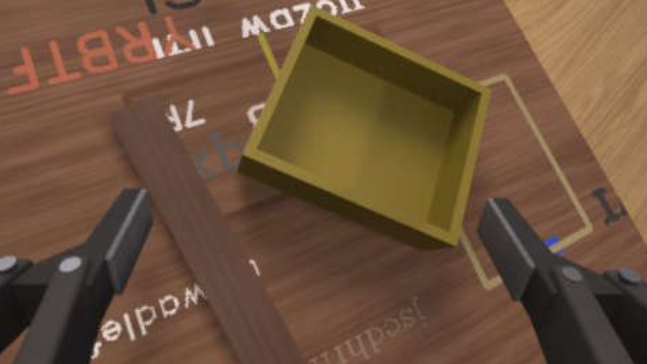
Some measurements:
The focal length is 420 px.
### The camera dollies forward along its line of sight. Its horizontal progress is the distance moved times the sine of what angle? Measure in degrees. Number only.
20

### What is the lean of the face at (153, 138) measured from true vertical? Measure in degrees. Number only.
90

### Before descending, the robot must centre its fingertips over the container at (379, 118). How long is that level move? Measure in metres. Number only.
0.044

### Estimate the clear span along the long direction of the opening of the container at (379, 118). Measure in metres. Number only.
0.074

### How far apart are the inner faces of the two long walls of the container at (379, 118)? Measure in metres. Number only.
0.061

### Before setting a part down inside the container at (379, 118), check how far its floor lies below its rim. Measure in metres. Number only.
0.020

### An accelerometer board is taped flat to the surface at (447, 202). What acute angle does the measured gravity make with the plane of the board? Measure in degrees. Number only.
0

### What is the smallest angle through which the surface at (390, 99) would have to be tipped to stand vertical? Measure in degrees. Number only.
90

